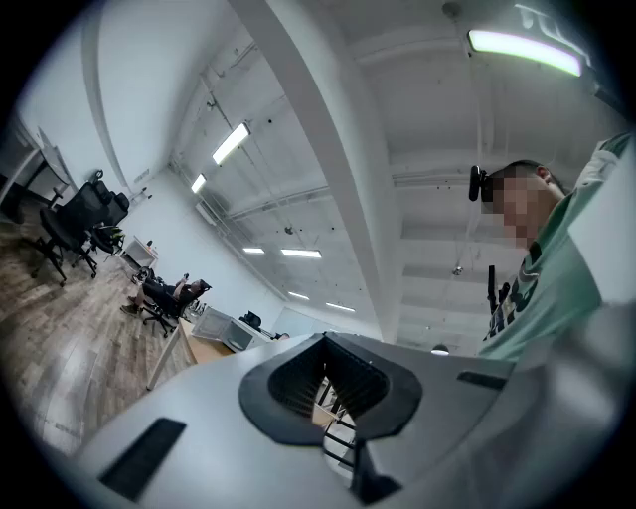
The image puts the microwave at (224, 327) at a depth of 1.17m.
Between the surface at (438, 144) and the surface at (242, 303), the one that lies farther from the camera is the surface at (242, 303).
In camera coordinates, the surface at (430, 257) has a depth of 3.01m.
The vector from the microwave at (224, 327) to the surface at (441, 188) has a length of 3.07m.
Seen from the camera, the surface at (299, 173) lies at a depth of 2.62m.
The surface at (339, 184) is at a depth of 1.07m.
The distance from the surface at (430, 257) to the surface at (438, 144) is 2.42m.
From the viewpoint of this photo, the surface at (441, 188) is 1.66m away.
